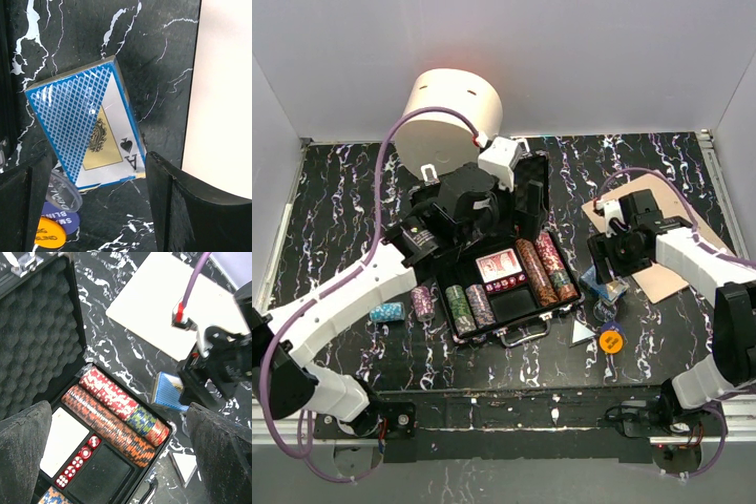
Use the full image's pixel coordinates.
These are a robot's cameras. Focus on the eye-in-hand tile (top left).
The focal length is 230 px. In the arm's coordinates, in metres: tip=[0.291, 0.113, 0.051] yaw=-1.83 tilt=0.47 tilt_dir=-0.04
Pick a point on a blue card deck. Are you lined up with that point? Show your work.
Blue card deck: pixel (88, 123)
Going straight down, the gripper lands at: (99, 142)
Gap right in the image: about -0.008 m
Gap up in the image: about 0.014 m
Image right, in the arm's axes = (cos(yaw), sin(yaw)) = (cos(-1.83), sin(-1.83)) = (-0.256, -0.967)
Image up, in the arm's axes = (-sin(yaw), cos(yaw)) = (0.967, -0.256)
Move = gap right * image right + gap up * image up = -0.008 * (-0.256, -0.967) + 0.014 * (0.967, -0.256) = (0.016, 0.004) m
Target = tip + move = (0.291, 0.113) + (0.016, 0.004) = (0.307, 0.117) m
Distance to move = sqrt(0.016^2 + 0.004^2) = 0.016 m
Lined up (within 0.02 m)? 0.016 < 0.02, so yes
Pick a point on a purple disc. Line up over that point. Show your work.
Purple disc: pixel (61, 217)
Going straight down, the gripper lands at: (99, 142)
Gap right in the image: about -0.043 m
Gap up in the image: about -0.098 m
Image right, in the arm's axes = (cos(yaw), sin(yaw)) = (cos(-1.83), sin(-1.83)) = (-0.256, -0.967)
Image up, in the arm's axes = (-sin(yaw), cos(yaw)) = (0.967, -0.256)
Move = gap right * image right + gap up * image up = -0.043 * (-0.256, -0.967) + (-0.098) * (0.967, -0.256) = (-0.084, 0.067) m
Target = tip + move = (0.291, 0.113) + (-0.084, 0.067) = (0.207, 0.180) m
Distance to move = sqrt((-0.084)^2 + 0.067^2) = 0.107 m
Already lined up (within 0.02 m)? 0.107 >= 0.02, so no
